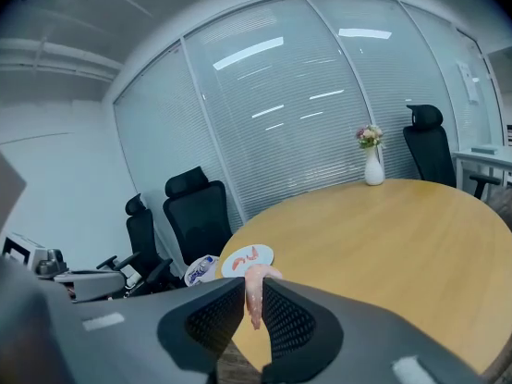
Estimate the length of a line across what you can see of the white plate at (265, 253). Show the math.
Actual size ~ 15.1 cm
Edges: (222, 271), (270, 249)
Size in pixels = sqrt((270 - 222)**2 + (271 - 249)**2) = 53 px
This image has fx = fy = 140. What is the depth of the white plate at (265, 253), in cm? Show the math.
Distance = focal length * actual size / size in pixels = 140 * 15.1 / 53 = 39.9 cm
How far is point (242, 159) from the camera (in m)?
0.926
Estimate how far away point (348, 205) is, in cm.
48.9
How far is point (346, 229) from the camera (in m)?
0.361
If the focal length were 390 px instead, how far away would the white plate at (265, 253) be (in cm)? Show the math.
Distance = focal length * actual size / size in pixels = 390 * 15.1 / 53 = 111.1 cm
